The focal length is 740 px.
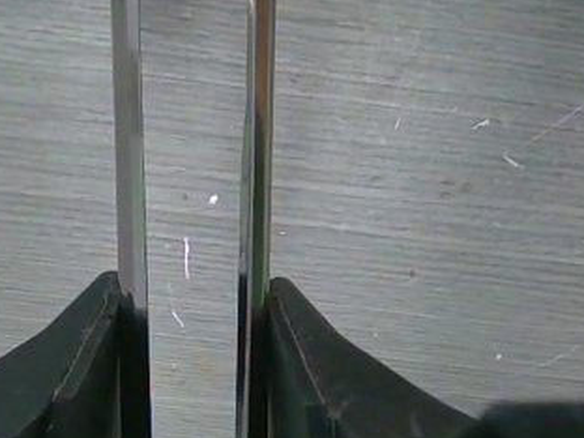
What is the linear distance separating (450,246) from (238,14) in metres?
0.107

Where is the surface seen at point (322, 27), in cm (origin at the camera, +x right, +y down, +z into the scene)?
(0.8, -5.5, 21.3)

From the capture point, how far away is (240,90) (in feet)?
0.723

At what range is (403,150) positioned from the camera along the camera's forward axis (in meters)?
0.236

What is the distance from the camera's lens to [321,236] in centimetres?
25.0

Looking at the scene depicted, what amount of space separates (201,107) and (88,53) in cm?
3.7

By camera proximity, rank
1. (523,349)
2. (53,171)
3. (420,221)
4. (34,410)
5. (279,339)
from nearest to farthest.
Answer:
(34,410)
(279,339)
(53,171)
(420,221)
(523,349)

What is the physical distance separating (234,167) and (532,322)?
0.409 feet

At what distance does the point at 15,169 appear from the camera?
22.7cm

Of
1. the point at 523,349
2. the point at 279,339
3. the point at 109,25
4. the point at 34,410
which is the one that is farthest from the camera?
the point at 523,349

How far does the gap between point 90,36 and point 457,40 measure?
0.107 meters

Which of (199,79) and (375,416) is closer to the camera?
(375,416)

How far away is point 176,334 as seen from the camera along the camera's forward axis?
0.874 feet

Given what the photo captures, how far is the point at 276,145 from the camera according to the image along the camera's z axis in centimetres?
23.1

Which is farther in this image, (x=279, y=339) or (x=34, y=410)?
(x=279, y=339)

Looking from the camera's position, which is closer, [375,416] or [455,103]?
[375,416]

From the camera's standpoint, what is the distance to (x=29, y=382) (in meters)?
0.086

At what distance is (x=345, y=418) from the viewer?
0.253 ft

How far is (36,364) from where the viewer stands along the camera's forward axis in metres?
0.092

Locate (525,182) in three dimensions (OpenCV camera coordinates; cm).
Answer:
(7.4, -1.2, 24.6)

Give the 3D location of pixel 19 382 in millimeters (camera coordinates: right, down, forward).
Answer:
(-33, 20, 86)

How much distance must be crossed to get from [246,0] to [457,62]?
6.5cm
